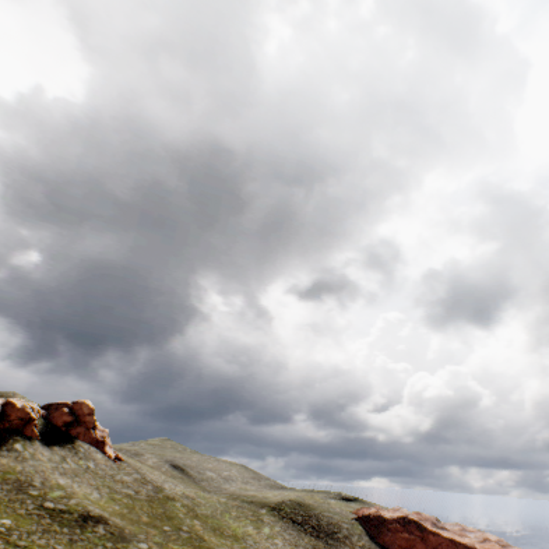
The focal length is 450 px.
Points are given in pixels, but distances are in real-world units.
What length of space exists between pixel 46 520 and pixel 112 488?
14061 millimetres

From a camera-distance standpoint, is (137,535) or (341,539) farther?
(341,539)

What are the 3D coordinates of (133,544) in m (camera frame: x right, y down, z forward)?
(-16.31, 32.47, 52.51)

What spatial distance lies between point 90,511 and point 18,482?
9.89m

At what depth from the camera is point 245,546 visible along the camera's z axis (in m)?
59.1

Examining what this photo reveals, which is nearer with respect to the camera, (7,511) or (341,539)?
(7,511)

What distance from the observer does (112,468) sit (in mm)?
73325

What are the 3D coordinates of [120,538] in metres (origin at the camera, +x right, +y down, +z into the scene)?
(-17.82, 31.90, 52.96)

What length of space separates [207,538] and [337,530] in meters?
22.8

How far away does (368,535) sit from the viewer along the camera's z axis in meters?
72.2

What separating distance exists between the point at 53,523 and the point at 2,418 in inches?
894

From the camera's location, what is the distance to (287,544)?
6271 centimetres

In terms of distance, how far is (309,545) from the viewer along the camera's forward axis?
6354cm

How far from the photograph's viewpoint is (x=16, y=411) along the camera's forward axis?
69.6m

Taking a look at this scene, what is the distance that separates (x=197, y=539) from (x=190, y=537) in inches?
41.3

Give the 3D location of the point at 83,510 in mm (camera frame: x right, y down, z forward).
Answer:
(-23263, 30000, 56656)

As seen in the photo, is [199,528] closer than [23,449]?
Yes

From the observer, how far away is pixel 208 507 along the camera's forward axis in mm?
70277

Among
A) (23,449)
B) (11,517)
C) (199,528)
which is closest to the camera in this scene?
(11,517)

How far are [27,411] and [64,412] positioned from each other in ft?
26.9

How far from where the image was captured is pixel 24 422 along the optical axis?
69.8 m

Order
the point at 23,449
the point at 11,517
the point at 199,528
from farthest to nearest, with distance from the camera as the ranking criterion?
the point at 23,449 > the point at 199,528 > the point at 11,517

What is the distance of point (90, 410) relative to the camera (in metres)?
79.0
